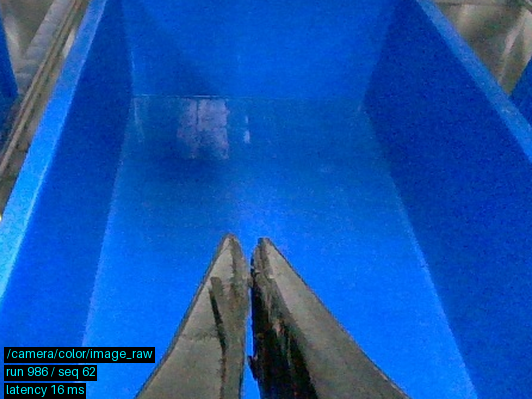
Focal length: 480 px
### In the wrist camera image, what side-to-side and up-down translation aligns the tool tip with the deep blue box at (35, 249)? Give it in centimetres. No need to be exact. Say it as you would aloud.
Eleven centimetres to the left and thirteen centimetres down

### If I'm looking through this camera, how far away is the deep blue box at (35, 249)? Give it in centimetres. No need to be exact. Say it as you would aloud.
Thirty centimetres

